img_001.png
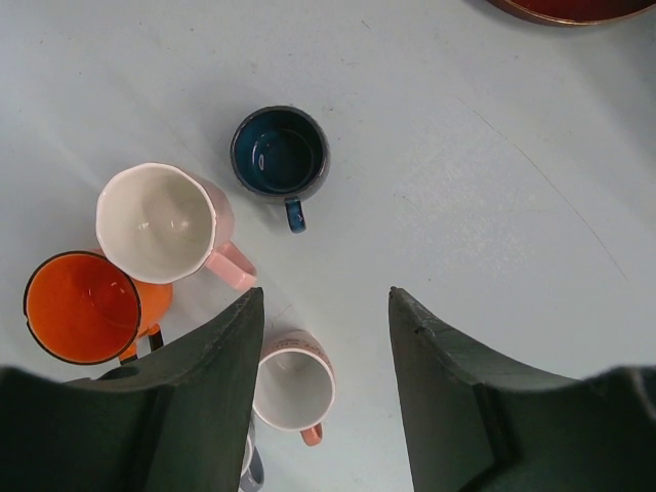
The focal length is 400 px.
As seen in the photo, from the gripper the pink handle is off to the left.
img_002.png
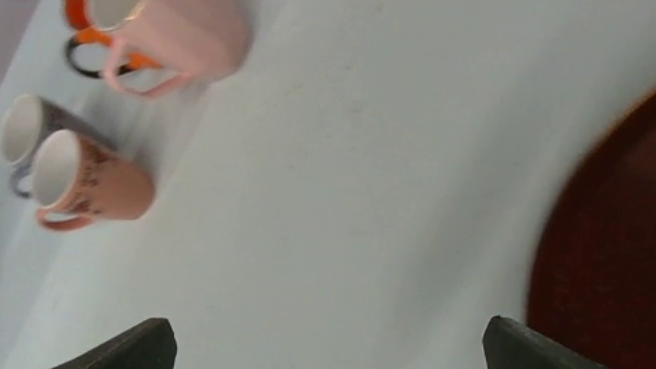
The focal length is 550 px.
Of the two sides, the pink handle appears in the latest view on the left.
